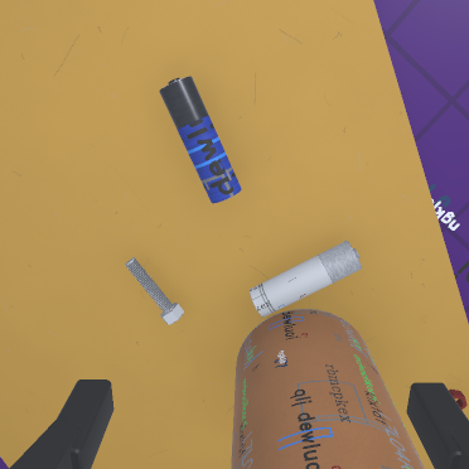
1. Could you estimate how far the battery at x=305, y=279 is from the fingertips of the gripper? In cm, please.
8.3 cm.
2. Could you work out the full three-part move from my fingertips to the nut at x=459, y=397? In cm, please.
10.4 cm to the right, 7.0 cm down and 8.5 cm forward.
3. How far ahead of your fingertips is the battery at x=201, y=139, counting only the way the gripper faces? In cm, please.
8.2 cm.
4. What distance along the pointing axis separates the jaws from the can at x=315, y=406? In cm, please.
2.0 cm.
